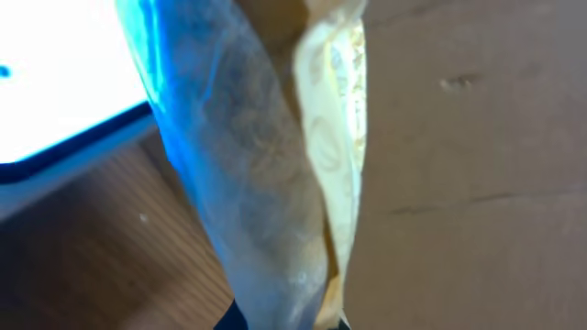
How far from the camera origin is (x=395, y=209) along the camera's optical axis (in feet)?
0.804

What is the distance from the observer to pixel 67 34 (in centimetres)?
10.6

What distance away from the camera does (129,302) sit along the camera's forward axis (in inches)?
7.58

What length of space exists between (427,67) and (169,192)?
0.690ft

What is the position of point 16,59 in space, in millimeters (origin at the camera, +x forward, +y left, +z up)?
(95, 89, 34)

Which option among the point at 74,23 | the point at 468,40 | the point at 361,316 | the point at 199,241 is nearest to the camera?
the point at 74,23

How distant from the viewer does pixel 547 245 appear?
0.798 ft

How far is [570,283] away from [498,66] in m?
0.233

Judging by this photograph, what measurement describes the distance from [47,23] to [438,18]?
176mm

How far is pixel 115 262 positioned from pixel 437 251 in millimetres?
258

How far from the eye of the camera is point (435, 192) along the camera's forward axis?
22.7cm

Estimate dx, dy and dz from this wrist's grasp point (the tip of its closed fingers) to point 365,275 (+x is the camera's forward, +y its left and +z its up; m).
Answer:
(0.211, -0.077, -0.080)

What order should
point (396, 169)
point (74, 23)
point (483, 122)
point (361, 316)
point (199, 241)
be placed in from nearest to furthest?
1. point (74, 23)
2. point (483, 122)
3. point (396, 169)
4. point (199, 241)
5. point (361, 316)

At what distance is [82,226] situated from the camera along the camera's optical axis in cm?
17.5

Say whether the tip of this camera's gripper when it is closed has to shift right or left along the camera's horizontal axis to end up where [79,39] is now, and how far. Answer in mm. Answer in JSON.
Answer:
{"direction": "left", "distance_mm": 78}

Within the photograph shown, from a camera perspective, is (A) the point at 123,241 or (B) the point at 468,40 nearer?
(B) the point at 468,40

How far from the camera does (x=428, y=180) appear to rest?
22.2cm

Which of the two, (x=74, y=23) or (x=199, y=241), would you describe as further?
(x=199, y=241)

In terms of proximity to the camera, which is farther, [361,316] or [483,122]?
[361,316]

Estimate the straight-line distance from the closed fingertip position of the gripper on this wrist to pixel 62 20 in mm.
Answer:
119

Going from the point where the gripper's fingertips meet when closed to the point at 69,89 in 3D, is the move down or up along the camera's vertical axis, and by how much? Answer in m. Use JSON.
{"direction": "up", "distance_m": 0.062}

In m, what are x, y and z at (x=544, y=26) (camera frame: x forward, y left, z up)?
(0.154, -0.132, 0.072)

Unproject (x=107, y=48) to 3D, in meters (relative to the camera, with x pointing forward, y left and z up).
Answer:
(0.118, 0.074, 0.046)

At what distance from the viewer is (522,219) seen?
0.759ft

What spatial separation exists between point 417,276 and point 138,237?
0.256 meters

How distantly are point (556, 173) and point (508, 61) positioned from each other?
0.312 feet

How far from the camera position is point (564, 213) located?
22.1 cm
